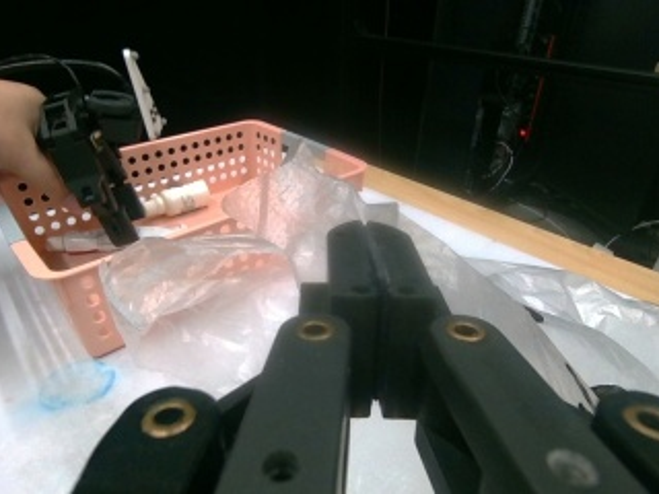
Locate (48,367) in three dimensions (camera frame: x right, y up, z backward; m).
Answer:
(-0.203, -0.087, -0.321)

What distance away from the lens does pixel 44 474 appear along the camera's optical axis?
25.2cm

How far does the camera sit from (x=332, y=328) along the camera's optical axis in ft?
0.236

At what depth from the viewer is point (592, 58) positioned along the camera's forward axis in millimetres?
1745

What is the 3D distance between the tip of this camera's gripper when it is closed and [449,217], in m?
0.456

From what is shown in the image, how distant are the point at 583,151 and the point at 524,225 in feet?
4.874

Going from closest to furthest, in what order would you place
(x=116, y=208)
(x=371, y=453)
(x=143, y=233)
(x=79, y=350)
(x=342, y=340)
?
(x=342, y=340)
(x=371, y=453)
(x=79, y=350)
(x=116, y=208)
(x=143, y=233)

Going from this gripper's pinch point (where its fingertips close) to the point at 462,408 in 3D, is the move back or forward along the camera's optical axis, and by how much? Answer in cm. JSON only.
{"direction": "back", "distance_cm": 5.3}

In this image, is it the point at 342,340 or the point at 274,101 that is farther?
the point at 274,101

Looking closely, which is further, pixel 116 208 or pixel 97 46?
pixel 97 46

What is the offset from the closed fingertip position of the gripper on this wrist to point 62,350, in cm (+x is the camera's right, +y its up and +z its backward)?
(-20.9, -7.2, -22.2)

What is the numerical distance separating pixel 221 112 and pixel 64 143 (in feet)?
3.806

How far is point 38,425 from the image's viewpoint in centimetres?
27.9

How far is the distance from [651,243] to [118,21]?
5.926ft

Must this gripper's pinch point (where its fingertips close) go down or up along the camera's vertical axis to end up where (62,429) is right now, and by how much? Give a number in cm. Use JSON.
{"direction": "down", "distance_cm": 10.7}

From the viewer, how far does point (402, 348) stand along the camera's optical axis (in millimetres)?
80

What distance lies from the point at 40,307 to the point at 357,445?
295 mm

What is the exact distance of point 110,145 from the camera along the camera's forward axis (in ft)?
1.340

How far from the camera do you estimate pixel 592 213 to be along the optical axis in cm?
176.2

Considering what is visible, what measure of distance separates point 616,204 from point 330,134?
109.6 cm

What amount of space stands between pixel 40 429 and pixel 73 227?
0.806ft

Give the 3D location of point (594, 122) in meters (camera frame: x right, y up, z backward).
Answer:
(1.008, 0.475, -1.696)

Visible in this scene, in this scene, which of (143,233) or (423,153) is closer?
(143,233)

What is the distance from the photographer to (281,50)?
1532mm

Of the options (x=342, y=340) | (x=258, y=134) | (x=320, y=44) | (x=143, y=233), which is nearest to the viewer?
(x=342, y=340)

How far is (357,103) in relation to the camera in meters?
1.551

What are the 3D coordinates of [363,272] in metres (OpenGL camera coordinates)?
(0.007, -0.005, -0.090)
